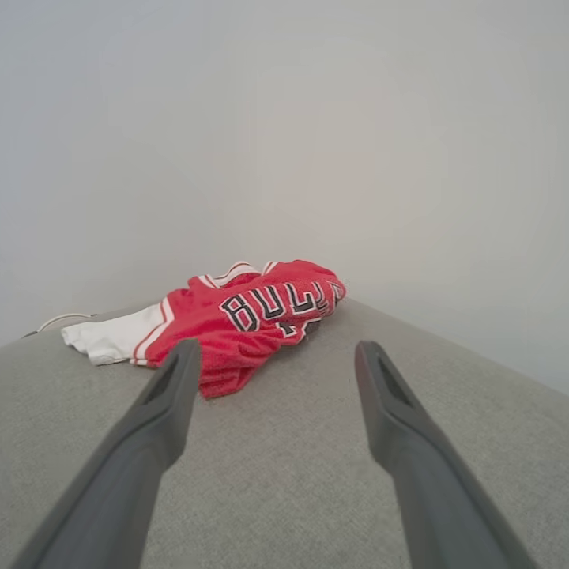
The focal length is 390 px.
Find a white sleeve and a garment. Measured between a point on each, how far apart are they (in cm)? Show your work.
White sleeve: at (107, 341), depth ≈ 40.1 cm
Garment: at (247, 309), depth ≈ 38.2 cm
Offset across the image ≈ 15.0 cm
Depth offset = 40.1 - 38.2 = 1.9 cm
Straight-line distance = sqrt(offset across the image^2 + depth offset^2) = sqrt(15.0^2 + 1.9^2) = 15.1 cm
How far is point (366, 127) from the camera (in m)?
0.655
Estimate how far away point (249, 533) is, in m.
0.229
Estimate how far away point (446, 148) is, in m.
0.567
